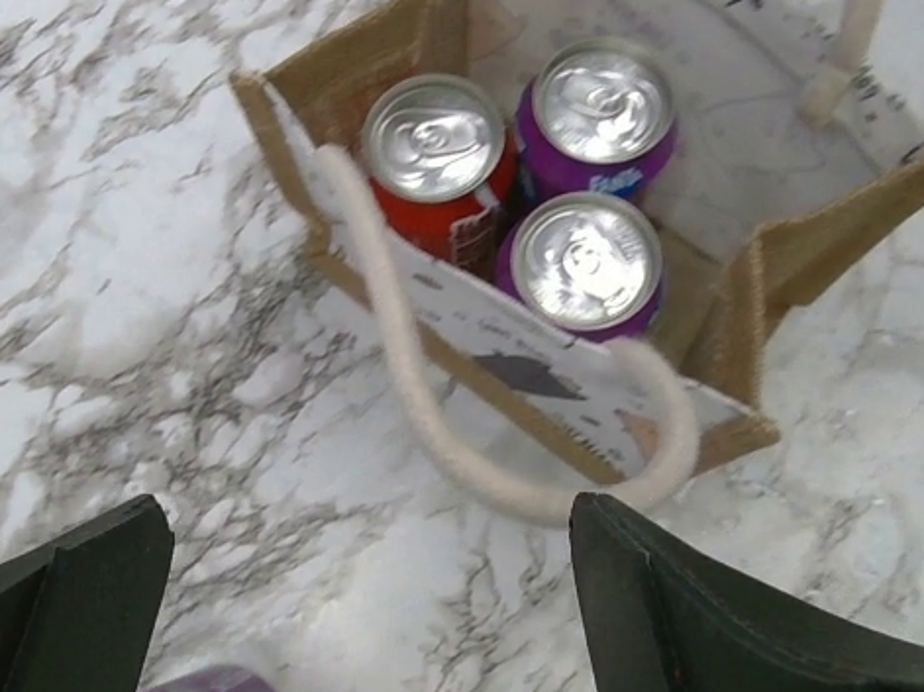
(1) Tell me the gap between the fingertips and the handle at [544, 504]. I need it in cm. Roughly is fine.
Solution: about 4 cm
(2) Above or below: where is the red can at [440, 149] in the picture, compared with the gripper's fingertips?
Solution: above
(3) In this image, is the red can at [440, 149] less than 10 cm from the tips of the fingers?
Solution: no
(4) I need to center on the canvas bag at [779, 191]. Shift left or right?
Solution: right
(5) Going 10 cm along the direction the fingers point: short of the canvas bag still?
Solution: yes
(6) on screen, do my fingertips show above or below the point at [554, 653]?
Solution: above
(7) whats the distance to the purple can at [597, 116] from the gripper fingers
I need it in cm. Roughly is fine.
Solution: about 21 cm
